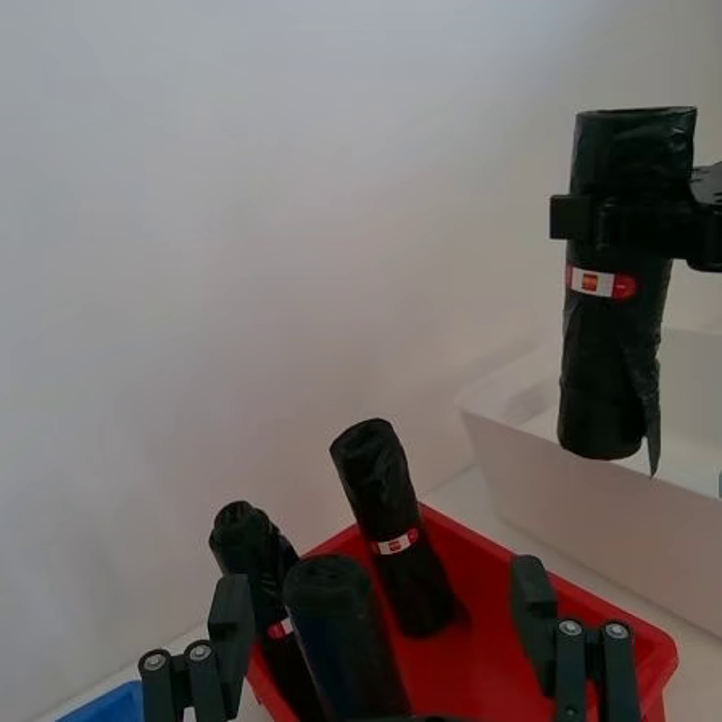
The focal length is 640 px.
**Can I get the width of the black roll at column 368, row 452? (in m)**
0.039 meters.

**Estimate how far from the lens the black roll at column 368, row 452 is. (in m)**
0.395 meters.

